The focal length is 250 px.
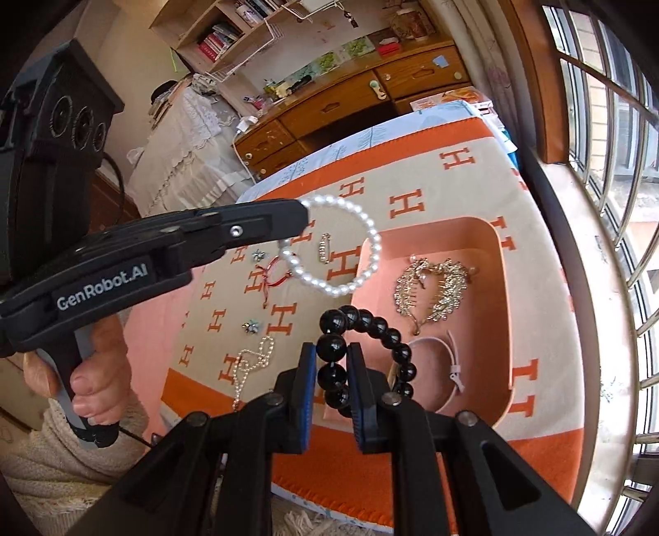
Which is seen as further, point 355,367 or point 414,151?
point 414,151

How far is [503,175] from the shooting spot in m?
0.23

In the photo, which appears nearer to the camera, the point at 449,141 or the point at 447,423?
the point at 447,423

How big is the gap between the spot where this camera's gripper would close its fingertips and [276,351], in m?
0.19

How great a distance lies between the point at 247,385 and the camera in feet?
0.99

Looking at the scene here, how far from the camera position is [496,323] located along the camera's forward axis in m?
0.17

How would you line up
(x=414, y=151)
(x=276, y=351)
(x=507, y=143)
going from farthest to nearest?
(x=507, y=143)
(x=414, y=151)
(x=276, y=351)

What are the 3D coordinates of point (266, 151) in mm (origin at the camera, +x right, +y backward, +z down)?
(-330, -1140, -682)

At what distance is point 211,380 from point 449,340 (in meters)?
0.35

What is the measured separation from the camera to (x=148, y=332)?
3.416 feet

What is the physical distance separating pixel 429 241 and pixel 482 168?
0.493 feet

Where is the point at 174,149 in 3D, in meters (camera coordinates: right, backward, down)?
(-1.017, -1.244, -0.877)

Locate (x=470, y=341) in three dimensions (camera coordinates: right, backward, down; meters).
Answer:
(0.115, -0.179, 0.047)

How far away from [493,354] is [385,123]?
502mm

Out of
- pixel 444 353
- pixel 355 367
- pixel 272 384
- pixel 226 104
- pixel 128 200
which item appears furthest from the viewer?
pixel 128 200

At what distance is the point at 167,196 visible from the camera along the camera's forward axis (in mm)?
1521

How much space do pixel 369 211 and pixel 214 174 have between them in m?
1.25

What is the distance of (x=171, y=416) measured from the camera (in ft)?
1.21

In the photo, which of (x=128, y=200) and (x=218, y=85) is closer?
(x=218, y=85)

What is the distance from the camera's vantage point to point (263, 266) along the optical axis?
1.366ft

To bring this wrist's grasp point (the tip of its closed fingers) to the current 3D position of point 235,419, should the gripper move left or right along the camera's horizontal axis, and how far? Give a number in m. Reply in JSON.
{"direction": "left", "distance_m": 0.031}

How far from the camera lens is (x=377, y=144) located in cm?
42.7

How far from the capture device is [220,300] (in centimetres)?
44.9

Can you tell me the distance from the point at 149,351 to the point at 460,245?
1.24 m

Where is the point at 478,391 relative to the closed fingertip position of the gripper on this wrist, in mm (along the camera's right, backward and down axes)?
(112, -26, 45)

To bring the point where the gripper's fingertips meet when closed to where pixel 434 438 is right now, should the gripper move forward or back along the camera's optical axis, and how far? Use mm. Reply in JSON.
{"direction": "back", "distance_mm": 67}

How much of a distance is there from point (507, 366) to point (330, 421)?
164 millimetres
